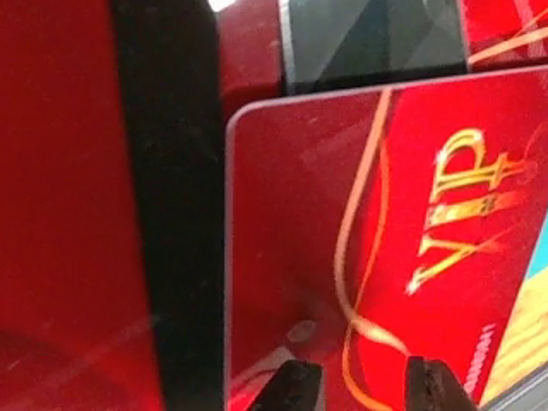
Input: depth from camera for the spot at (382, 298)
No need to be exact. Write numbers in words.
Output: One hundred two millimetres.
Input: Give the depth of the spot at (110, 369) relative to the camera. No need to be exact. Write numbers in words.
Output: Ninety-two millimetres.
Input: Could you work out the distance between the spot at (444, 396) and the spot at (382, 298)? No need to be exact. Write numbers in words.
Output: Twenty-five millimetres.
Input: Range to the spot at (185, 216)? No need to be exact. Write numbers in words.
Output: Eighty-one millimetres.
Input: Does the spot at (317, 244) appear closer to the camera than the spot at (76, 26) in this picture? Write 1 for yes and 0 for no.
Output: 0
